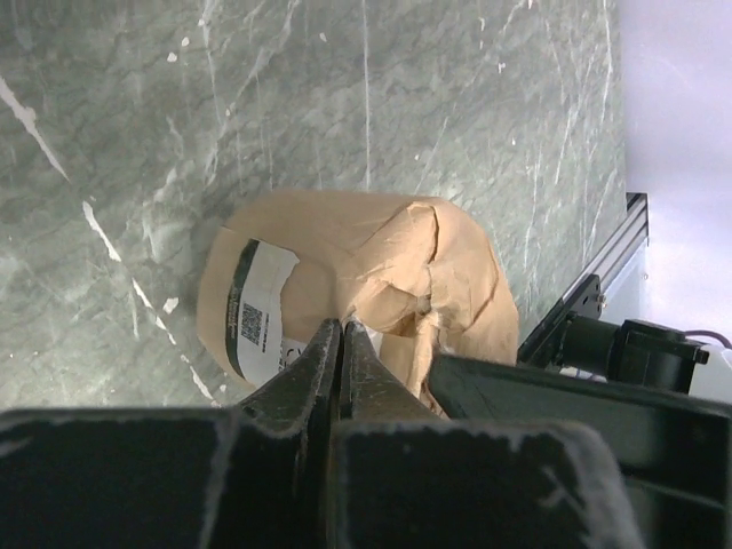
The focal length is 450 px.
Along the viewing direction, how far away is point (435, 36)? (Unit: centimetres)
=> 32.6
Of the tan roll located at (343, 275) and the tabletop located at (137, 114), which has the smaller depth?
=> tan roll
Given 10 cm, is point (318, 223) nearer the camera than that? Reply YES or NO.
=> NO
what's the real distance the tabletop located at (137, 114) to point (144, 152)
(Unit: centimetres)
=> 1.7
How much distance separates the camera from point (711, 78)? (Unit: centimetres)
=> 54.0
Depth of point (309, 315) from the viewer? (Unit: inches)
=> 5.6
